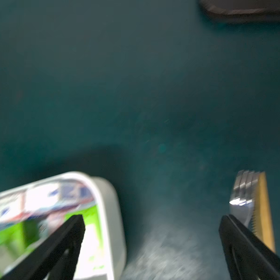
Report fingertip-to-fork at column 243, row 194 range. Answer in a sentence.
The gap from the gripper tips to the fork at column 243, row 194 is around 17.9 cm.
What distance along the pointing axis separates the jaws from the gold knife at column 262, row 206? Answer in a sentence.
The fingertips would come level with the gold knife at column 262, row 206 after a forward move of 8.9 cm.
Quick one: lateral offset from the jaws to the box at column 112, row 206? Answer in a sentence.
The sideways correction needed to align the end effector with the box at column 112, row 206 is 5.2 cm left.
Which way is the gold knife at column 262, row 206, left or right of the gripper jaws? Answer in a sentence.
Aligning the TCP with the gold knife at column 262, row 206 requires a shift to the right.
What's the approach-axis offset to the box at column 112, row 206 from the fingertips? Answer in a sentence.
Only counting the approach direction, the box at column 112, row 206 is forward of the fingertip plane by 9.8 cm.
